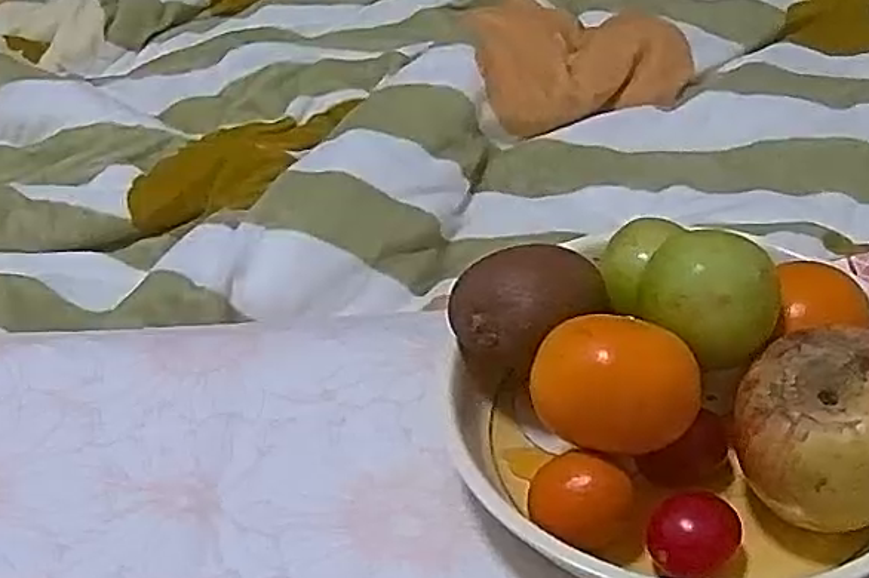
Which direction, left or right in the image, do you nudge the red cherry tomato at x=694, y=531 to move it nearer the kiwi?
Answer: left
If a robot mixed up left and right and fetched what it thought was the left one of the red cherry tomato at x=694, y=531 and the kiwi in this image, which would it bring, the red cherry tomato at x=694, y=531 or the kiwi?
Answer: the red cherry tomato
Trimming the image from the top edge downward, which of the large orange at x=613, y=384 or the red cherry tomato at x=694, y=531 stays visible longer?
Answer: the red cherry tomato
